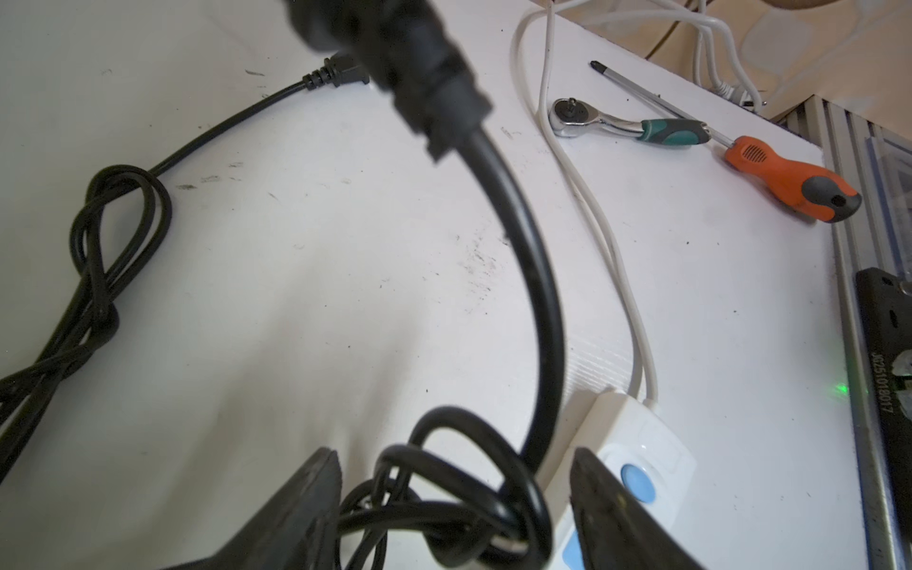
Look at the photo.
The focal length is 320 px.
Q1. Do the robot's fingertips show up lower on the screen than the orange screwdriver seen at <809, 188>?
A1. yes

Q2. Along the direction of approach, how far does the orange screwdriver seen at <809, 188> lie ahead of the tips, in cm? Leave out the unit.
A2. 21.3

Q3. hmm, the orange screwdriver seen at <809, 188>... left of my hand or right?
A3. right

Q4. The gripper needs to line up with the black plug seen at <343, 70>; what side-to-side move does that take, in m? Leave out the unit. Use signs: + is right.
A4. -0.081

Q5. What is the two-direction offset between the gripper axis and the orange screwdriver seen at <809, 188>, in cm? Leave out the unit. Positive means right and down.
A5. [30.2, -3.4]

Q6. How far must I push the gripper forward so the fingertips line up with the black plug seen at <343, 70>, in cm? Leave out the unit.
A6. 21.3

